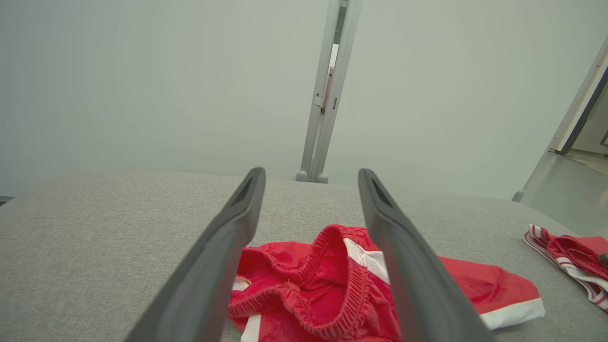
the surface at (x=191, y=222)-to-surface at (x=319, y=119) depth gap = 427 mm
distant one of the surface at (x=466, y=221), the surface at (x=114, y=93) = the surface at (x=114, y=93)
the surface at (x=319, y=119) / the surface at (x=466, y=221) distance = 468 mm
